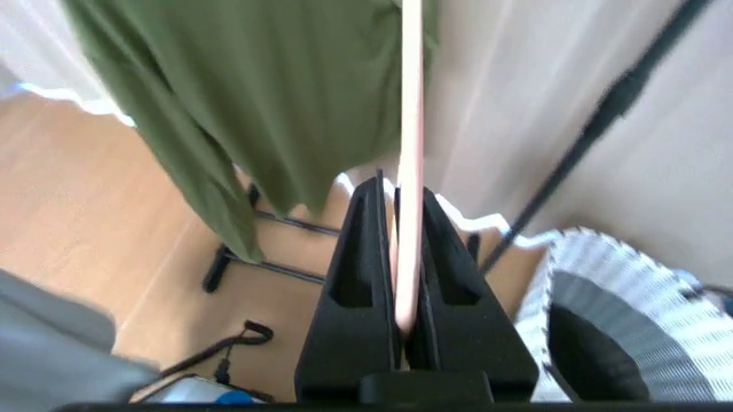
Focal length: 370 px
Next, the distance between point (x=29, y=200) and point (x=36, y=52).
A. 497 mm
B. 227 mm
A
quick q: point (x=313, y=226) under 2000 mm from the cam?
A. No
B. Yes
B
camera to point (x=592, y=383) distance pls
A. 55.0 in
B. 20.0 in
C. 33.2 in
C
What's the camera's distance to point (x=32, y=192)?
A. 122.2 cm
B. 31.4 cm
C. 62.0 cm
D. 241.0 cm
A
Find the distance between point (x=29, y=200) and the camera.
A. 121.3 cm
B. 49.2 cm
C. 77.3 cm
A
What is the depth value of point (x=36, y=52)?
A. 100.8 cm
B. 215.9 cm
A
